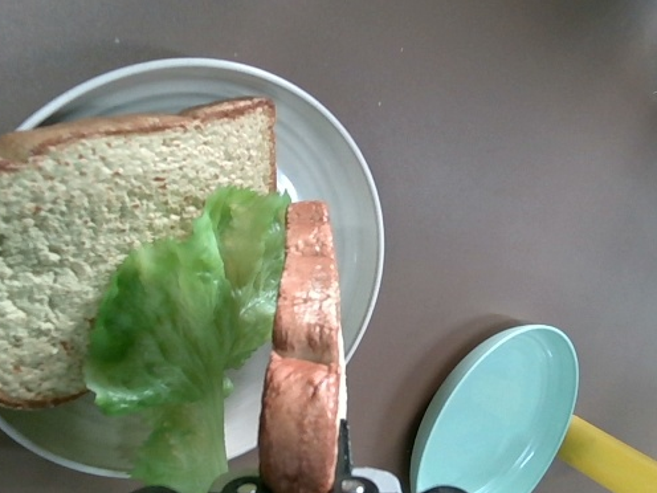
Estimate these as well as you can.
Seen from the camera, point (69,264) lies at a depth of 192 mm.
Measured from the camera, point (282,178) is 259 mm away.
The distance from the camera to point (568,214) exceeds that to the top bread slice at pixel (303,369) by 312 mm.
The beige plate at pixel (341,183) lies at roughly 273 mm from the camera.
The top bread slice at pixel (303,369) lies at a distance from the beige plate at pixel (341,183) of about 166 mm.
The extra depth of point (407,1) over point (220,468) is 58 mm.
